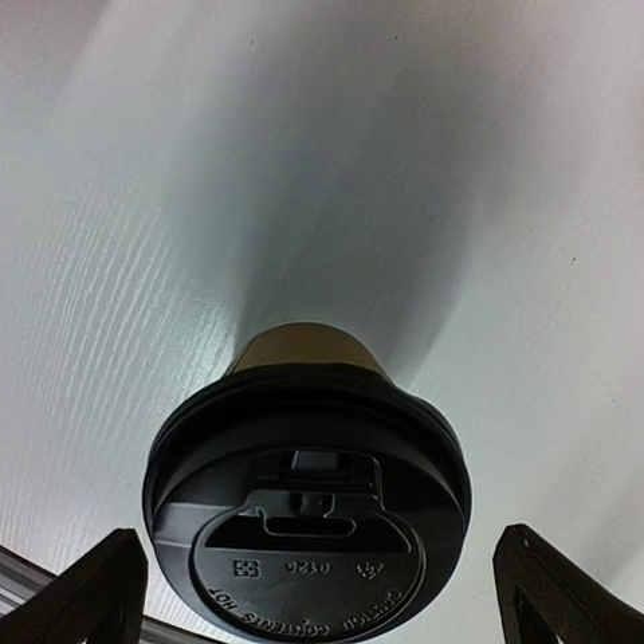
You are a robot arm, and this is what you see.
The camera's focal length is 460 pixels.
Query: In your own frame, how far and which ways do you need to move to touch the takeout coffee seen at [306, 517]?
Result: left 0.003 m, up 0.007 m and forward 0.007 m
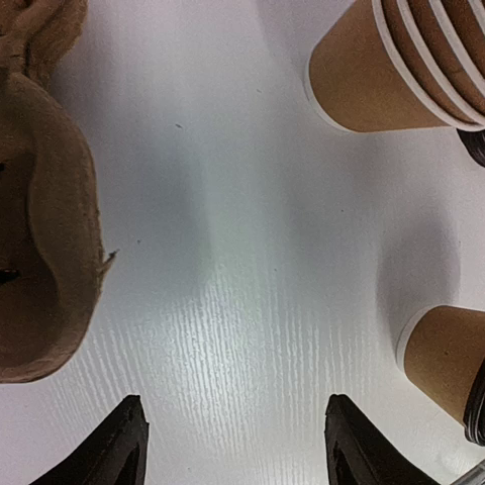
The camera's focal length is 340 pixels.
Query: In your own frame, how far and which ways do you need to move to touch the pulp tray seen at [6, 221]?
Result: left 0.099 m, up 0.041 m and forward 0.052 m
